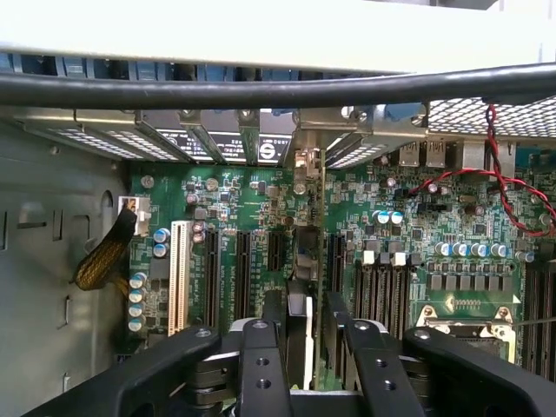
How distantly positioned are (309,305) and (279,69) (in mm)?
104

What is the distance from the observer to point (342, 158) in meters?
0.17

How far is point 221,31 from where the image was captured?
75 mm

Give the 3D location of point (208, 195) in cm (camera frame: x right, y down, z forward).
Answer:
(-4.6, -1.2, 22.7)

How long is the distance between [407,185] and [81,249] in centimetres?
20.4

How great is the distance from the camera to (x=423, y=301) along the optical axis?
236 millimetres

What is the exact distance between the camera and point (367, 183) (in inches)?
9.16

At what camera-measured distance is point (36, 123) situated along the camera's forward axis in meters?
0.12

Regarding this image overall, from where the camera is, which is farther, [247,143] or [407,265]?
[407,265]

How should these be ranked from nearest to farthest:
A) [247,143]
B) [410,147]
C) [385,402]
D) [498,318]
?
[385,402] < [247,143] < [410,147] < [498,318]

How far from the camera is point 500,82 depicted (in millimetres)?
80

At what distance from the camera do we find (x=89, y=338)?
191 mm

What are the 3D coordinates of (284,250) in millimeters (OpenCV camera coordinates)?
(5, 25, 229)

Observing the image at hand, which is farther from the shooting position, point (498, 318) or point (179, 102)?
point (498, 318)

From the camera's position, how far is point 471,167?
20.8cm

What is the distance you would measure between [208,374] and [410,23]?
4.13 inches

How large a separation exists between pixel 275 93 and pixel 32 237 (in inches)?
4.82

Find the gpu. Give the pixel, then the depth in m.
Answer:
(297, 314), 0.146 m
